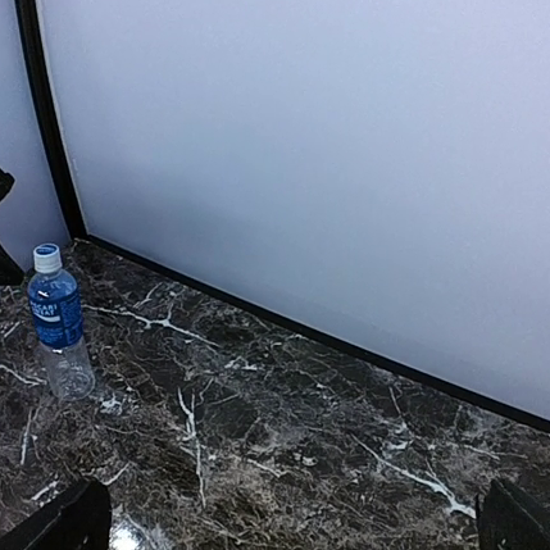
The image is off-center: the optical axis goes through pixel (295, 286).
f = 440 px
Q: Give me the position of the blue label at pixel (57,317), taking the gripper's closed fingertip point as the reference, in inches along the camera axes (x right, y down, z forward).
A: (-10.6, -0.7, 14.0)
